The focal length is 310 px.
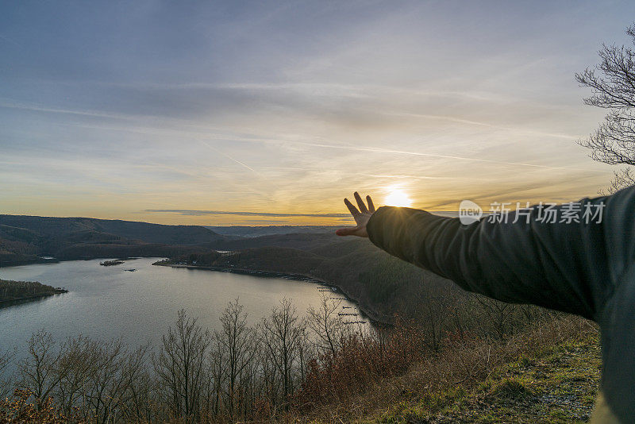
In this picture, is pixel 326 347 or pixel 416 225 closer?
pixel 416 225

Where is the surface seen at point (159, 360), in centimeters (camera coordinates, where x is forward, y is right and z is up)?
(3472, -1762, -1655)

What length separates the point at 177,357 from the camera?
3550cm

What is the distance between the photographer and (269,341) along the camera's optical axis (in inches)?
1709

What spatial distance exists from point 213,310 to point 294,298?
20.9 m

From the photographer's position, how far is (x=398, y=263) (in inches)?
2891

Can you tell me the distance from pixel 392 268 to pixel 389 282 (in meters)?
4.25

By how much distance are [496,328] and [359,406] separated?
1754 centimetres

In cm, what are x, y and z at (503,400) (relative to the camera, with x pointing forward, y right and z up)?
(473, 283, -287)

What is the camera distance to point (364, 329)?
172ft

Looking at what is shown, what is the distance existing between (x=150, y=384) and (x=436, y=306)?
112 feet

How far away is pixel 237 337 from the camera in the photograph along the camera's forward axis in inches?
1614

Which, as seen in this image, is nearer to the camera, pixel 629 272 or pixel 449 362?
pixel 629 272

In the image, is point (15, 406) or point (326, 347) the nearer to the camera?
point (15, 406)

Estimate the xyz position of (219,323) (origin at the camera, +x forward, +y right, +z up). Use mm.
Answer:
(52625, -16615, -18902)

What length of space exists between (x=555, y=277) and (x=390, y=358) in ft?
73.4

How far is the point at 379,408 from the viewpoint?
18.3ft

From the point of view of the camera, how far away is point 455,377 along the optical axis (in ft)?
18.9

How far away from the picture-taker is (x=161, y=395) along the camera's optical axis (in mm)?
31016

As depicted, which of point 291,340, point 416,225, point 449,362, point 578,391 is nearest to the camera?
point 416,225

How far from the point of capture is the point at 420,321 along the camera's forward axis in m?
38.6

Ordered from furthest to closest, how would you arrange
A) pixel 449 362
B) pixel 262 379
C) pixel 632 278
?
pixel 262 379, pixel 449 362, pixel 632 278

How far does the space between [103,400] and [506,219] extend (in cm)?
3837
